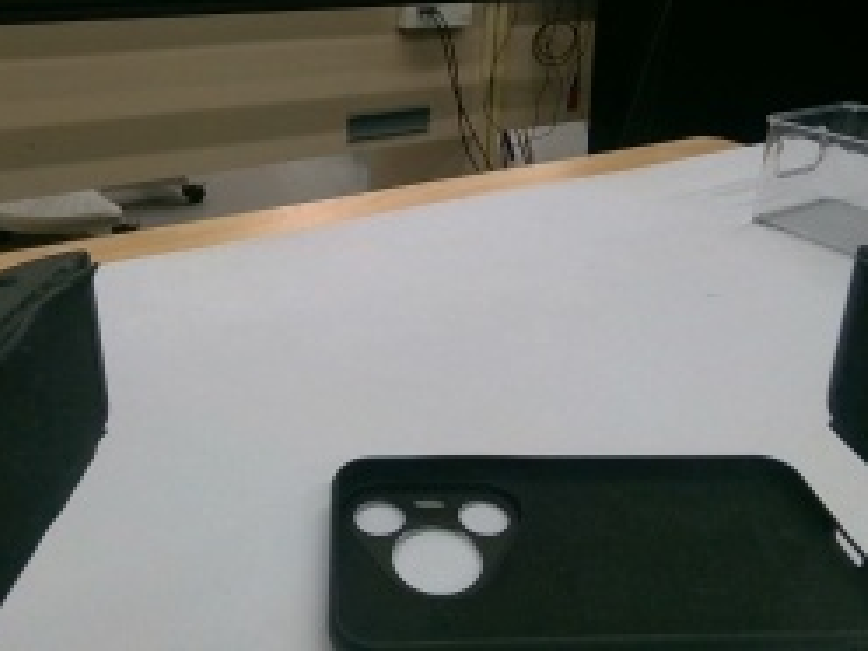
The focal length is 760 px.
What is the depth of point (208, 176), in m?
2.46
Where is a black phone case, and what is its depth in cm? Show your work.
Pixel: (659, 551)
Edges: (330, 553), (862, 553)
Span in the image = 862 - 330 = 532 px
Actual span ≈ 17.2 cm
Depth = focal length * actual span / span in the image = 760 * 17.2 / 532 = 24.6 cm
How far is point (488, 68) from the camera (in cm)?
180.2
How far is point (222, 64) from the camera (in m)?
1.51
